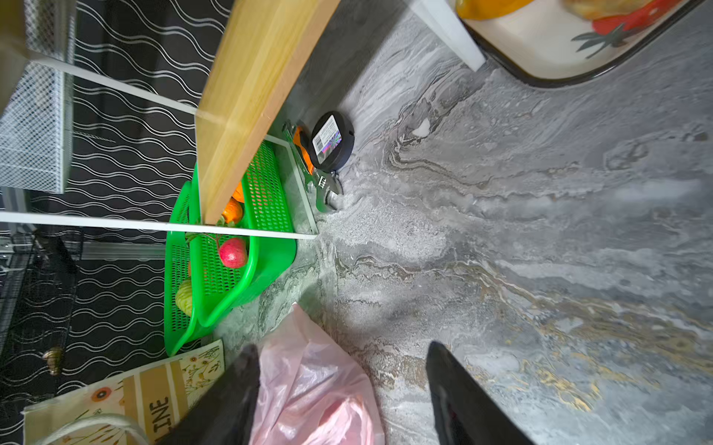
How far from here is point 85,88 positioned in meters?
0.454

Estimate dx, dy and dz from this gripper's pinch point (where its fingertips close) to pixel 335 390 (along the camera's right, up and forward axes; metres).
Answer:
(-0.007, -0.129, 0.179)

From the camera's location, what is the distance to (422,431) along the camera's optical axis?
241 millimetres

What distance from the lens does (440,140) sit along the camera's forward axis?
261mm

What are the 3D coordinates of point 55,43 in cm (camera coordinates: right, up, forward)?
(-33.1, 18.7, 28.5)

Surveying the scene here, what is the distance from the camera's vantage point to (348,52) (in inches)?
15.20

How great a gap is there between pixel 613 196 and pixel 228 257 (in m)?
0.541

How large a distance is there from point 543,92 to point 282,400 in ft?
1.218

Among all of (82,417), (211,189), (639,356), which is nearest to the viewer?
(639,356)

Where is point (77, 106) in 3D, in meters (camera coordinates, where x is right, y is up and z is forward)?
(-0.507, 0.195, 0.474)

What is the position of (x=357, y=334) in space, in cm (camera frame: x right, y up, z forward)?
(1.7, -14.0, 31.3)

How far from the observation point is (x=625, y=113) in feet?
0.550

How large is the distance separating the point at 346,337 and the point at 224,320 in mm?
433

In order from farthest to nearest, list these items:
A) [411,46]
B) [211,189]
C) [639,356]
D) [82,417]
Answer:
[82,417], [411,46], [211,189], [639,356]

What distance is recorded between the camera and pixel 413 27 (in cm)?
30.2

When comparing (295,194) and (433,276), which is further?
(295,194)

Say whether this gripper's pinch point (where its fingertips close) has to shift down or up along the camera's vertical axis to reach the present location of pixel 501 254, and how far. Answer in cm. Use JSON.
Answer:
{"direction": "up", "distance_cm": 2.0}

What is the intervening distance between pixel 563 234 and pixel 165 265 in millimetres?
885

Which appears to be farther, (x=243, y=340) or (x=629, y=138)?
(x=243, y=340)

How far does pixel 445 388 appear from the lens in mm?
79

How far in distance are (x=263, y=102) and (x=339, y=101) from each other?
216mm

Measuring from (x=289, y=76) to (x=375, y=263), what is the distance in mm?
209

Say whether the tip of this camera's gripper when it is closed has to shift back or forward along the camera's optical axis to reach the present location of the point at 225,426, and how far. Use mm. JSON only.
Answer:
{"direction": "back", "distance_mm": 27}

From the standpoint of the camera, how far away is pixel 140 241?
80.6cm

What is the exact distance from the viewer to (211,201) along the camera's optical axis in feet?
0.893

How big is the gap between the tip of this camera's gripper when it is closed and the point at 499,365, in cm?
17.9

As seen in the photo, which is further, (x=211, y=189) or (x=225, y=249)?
(x=225, y=249)
